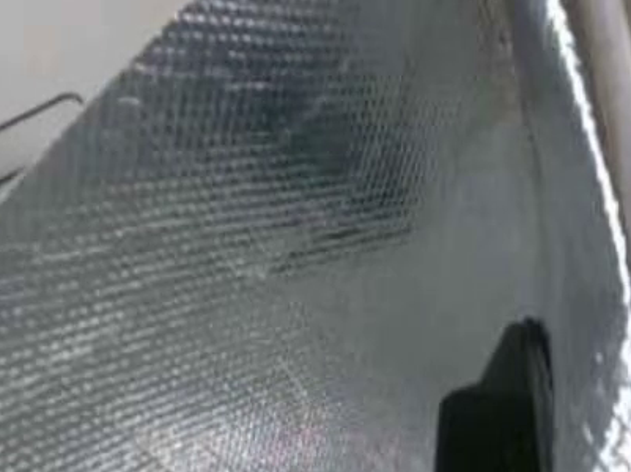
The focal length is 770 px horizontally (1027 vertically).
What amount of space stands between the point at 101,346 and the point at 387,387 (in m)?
0.060

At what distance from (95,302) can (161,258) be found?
0.015 metres

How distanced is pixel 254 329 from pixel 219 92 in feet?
0.129

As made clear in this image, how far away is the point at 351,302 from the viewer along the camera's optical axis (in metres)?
0.172

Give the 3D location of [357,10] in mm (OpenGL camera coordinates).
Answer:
(9, 33, -158)

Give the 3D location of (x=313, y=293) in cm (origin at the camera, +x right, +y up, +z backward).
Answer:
(0.0, -1.0, -17.4)

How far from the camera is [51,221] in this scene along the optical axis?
0.168m

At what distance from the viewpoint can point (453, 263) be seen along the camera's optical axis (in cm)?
16.0

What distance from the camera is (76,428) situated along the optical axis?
0.173 metres

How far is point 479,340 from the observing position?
0.512 feet

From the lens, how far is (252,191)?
170mm

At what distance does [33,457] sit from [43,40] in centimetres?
336.2

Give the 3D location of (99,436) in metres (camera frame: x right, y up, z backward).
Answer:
(-0.045, -0.033, -0.174)

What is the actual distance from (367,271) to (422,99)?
3.1 cm

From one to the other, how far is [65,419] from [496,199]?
0.096m

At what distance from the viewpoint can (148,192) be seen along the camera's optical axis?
169 millimetres

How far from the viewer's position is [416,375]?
166 mm

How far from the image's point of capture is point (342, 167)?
0.548 feet
